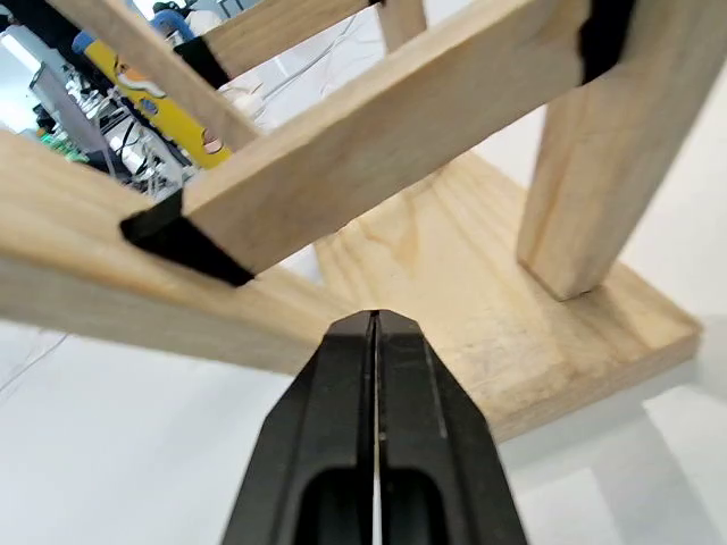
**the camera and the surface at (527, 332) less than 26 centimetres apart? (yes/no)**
Yes

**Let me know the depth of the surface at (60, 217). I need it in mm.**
The camera is 70 millimetres from the surface at (60, 217).

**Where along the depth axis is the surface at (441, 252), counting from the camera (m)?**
The surface at (441, 252) sits about 0.195 metres away.

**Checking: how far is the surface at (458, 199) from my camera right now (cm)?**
That's 21.6 centimetres.

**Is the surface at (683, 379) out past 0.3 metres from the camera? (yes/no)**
No

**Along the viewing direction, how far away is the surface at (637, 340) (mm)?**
Estimated at 126 millimetres.

